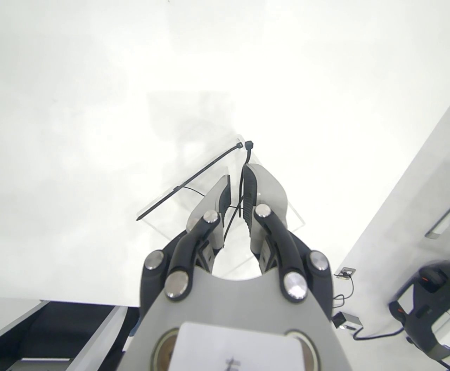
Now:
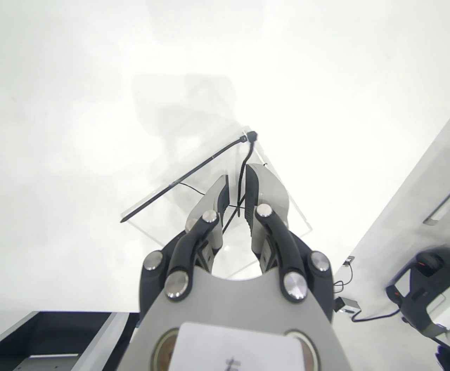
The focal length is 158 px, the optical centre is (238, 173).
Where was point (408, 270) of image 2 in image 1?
[411, 286]
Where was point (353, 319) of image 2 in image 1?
[355, 336]
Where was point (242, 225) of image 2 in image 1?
[240, 226]
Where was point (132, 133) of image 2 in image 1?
[146, 139]
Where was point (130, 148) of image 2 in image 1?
[143, 152]
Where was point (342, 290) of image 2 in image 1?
[343, 304]
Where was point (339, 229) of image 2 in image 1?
[331, 233]
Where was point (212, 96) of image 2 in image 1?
[216, 109]
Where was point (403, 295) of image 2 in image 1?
[407, 312]
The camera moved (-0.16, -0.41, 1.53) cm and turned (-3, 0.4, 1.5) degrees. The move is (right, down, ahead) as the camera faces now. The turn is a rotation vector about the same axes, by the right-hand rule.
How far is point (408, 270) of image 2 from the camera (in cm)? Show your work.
Same point in image 1: (411, 286)
Lens distortion: small
With the camera's turn undone = (411, 286) rotated by (3, -0.4, -1.5) degrees = (405, 269)
Disparity in x = 405 − 408 = -3 px, too small to triangulate
Estimated depth ≈ 137.2 cm
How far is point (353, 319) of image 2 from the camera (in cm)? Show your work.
Same point in image 1: (355, 336)
Lens distortion: small
With the camera's turn undone = (355, 336) rotated by (3, -0.4, -1.5) degrees = (351, 316)
Disparity in y = 316 − 319 = -3 px, too small to triangulate
Estimated depth ≈ 166.4 cm
